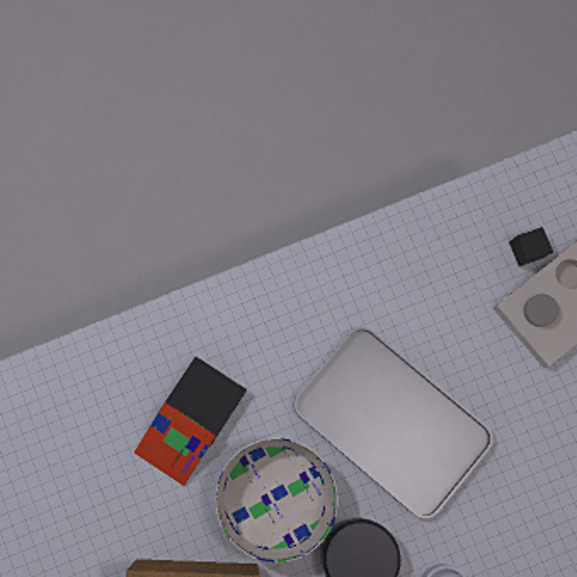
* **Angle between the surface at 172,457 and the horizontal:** 20°
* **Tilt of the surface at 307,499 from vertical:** 90°
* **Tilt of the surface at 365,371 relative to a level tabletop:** 0°
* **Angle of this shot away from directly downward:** 12°
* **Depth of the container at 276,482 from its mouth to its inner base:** 5.1 cm
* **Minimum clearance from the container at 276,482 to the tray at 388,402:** 2.6 cm
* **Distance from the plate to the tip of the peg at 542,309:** 1.0 cm
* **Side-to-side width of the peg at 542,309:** 3.7 cm
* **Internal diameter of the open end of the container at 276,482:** 12.8 cm
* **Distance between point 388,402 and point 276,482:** 15.8 cm
